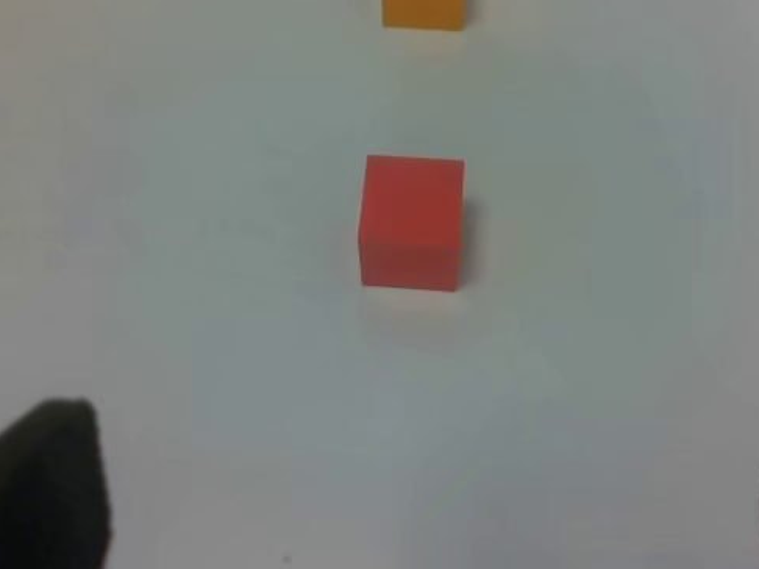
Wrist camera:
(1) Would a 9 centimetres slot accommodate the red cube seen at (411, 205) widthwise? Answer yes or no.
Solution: yes
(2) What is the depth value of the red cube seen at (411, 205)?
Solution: about 14.6 inches
